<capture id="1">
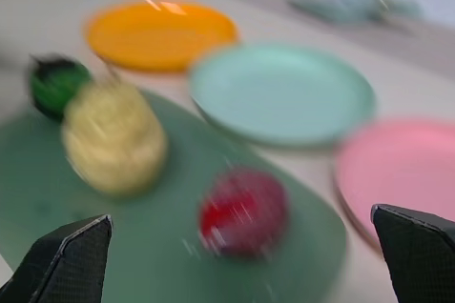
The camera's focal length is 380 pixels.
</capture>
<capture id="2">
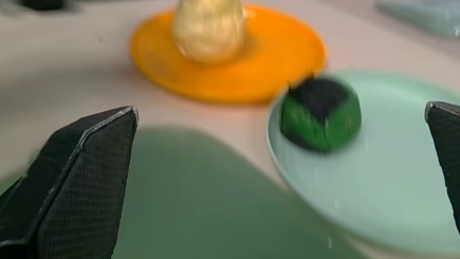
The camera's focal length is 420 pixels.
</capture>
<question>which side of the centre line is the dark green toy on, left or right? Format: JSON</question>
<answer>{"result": "right"}</answer>
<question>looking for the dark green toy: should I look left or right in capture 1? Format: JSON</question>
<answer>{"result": "left"}</answer>
